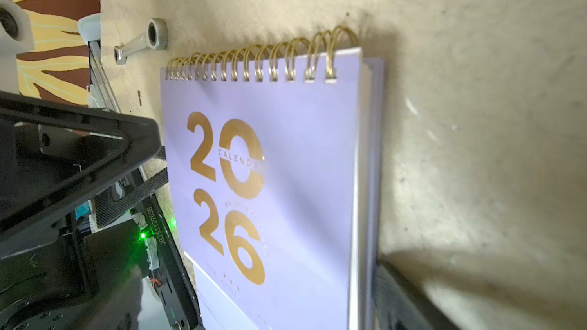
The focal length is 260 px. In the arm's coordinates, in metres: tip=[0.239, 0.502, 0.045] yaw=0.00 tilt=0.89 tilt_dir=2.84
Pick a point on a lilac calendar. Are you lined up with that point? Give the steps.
Lilac calendar: pixel (272, 189)
Spot straight below the gripper: (297, 253)
Gap right in the image ≈ -0.014 m
Gap up in the image ≈ 0.022 m
Image right, in the arm's axes = (cos(yaw), sin(yaw)) = (cos(0.00), sin(0.00)) = (1.000, 0.000)
Image up, in the arm's axes = (-sin(yaw), cos(yaw)) = (0.000, 1.000)
Move = gap right × image right + gap up × image up = -0.014 × (1.000, 0.000) + 0.022 × (0.000, 1.000) = (-0.014, 0.022) m
New position = tip + move = (0.239, 0.502) + (-0.014, 0.022) = (0.225, 0.524) m
Length of the move = √((-0.014)² + 0.022²) = 0.026 m
Lined up (within 0.02 m)? 0.026 ≥ 0.02, so no
